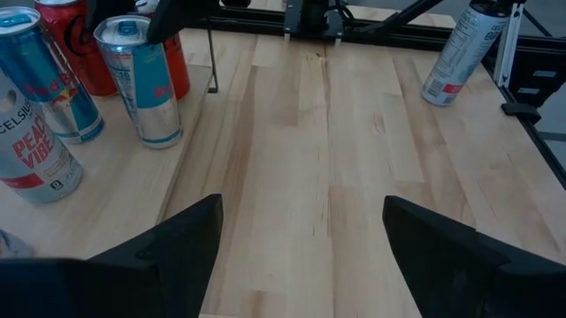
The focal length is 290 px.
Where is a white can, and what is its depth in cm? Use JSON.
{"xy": [484, 18], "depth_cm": 38.5}
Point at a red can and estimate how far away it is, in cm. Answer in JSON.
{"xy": [64, 12], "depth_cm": 30.0}
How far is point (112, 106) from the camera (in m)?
0.378
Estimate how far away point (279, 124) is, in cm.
44.3
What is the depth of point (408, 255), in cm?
9.2
